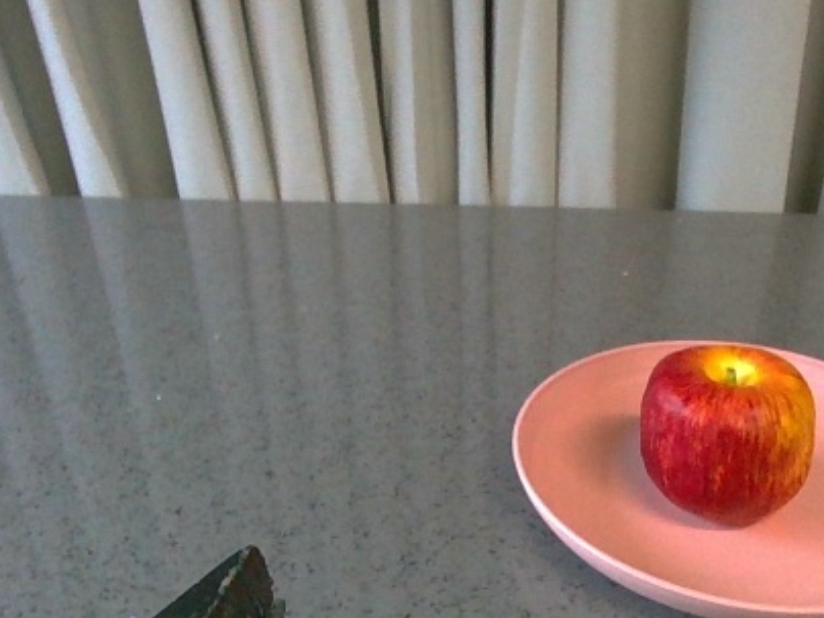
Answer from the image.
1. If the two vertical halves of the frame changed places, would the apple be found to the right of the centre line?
No.
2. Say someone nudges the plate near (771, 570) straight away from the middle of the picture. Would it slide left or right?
Right.
